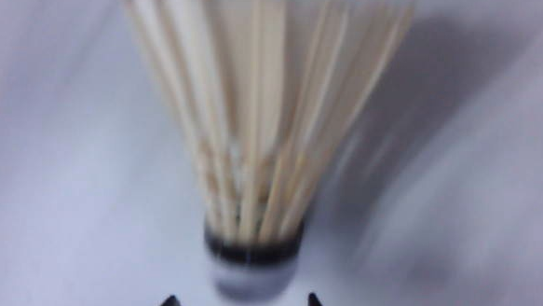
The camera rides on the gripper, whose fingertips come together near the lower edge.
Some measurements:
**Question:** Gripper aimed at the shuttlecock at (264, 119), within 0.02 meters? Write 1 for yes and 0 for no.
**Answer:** 0

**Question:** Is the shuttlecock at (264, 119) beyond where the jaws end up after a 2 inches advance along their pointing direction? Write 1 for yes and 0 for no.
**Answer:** 0

